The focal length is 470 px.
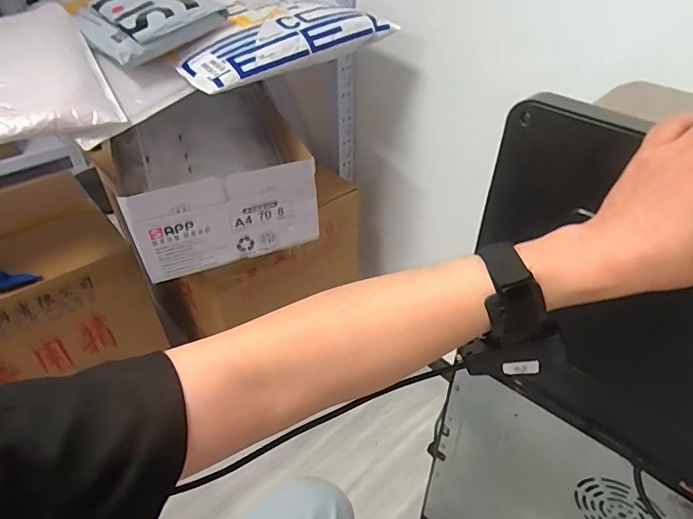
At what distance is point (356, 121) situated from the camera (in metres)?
1.146

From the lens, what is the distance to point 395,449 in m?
1.230

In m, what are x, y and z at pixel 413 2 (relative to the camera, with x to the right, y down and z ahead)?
(0.152, -0.584, 1.060)

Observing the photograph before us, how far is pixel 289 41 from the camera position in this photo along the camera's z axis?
76.7cm

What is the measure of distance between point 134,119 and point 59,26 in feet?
0.823

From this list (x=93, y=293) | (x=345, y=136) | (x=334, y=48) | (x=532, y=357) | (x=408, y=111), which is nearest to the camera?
(x=532, y=357)

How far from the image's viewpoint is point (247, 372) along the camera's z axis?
29.0cm

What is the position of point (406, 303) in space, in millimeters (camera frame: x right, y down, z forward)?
(38, 28, 293)

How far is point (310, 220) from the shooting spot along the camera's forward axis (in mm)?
891

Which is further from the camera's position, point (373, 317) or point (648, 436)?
point (648, 436)

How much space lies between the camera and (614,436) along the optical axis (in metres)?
0.448

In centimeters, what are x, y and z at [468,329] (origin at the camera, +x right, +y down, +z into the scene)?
(7.8, 4.4, 29.5)

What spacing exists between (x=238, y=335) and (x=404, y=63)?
830 millimetres

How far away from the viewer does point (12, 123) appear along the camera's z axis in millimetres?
624

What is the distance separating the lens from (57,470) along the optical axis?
236 mm

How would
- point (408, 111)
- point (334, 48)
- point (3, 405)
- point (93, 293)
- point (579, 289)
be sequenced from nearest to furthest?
point (3, 405), point (579, 289), point (334, 48), point (93, 293), point (408, 111)

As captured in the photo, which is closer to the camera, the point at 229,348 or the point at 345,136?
the point at 229,348

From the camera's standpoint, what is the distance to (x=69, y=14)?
0.821 metres

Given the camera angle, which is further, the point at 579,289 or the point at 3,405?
the point at 579,289

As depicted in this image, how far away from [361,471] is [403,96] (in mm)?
906

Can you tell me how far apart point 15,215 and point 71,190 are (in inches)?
4.93

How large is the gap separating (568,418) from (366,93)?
83.6 centimetres

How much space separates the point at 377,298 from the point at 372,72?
85.7 cm
